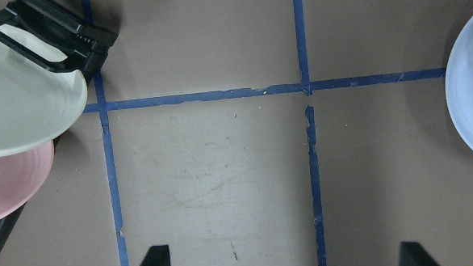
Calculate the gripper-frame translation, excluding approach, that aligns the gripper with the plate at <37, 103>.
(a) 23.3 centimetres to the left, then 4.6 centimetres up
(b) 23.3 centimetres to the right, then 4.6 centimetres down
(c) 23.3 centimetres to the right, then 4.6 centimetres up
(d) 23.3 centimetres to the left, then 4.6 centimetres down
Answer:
(a) 23.3 centimetres to the left, then 4.6 centimetres up
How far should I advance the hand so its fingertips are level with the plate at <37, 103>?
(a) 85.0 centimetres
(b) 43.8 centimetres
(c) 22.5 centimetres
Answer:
(c) 22.5 centimetres
